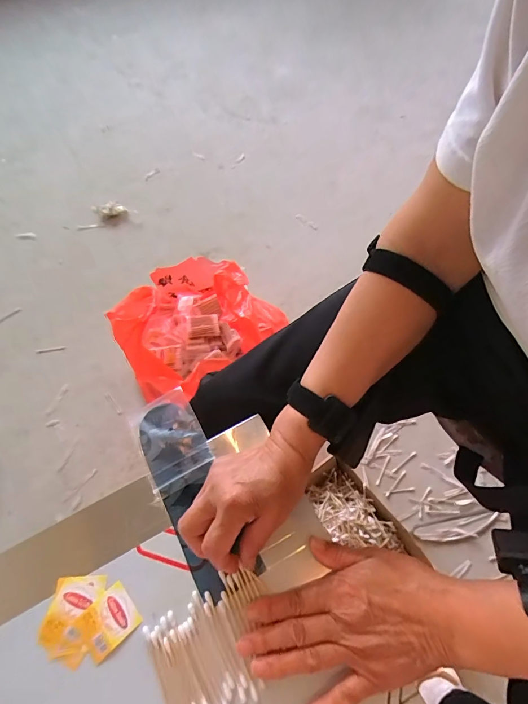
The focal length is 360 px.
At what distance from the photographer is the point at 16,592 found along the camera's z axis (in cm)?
32.0

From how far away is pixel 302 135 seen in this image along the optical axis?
130.9cm

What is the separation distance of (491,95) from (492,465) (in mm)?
352

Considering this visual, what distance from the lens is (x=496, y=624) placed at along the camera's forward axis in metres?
0.245

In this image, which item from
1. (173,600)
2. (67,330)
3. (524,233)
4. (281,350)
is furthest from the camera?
(67,330)

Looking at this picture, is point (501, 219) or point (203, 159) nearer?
point (501, 219)

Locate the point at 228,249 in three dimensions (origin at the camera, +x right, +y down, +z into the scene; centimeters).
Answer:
(-10.7, -30.8, 108.2)

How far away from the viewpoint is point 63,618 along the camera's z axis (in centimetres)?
30.7

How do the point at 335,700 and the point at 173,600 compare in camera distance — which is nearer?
the point at 335,700

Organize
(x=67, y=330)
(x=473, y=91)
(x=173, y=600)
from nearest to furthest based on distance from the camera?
(x=473, y=91), (x=173, y=600), (x=67, y=330)

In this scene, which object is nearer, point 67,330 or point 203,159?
point 67,330

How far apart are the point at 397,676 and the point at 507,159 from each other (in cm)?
34.8

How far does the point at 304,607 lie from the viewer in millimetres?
293

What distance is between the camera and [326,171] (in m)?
1.262

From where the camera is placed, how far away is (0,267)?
44.33 inches

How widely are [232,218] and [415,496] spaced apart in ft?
2.964

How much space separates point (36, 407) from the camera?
2.876 feet

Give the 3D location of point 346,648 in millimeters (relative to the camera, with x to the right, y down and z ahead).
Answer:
(62, 225, 275)

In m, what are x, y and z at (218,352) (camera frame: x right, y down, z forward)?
(-0.103, 0.002, 0.808)

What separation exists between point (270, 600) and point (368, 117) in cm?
171.7

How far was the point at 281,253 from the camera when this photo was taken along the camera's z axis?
1.106m

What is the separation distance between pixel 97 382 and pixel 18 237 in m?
0.644

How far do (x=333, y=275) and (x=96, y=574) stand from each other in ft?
2.963
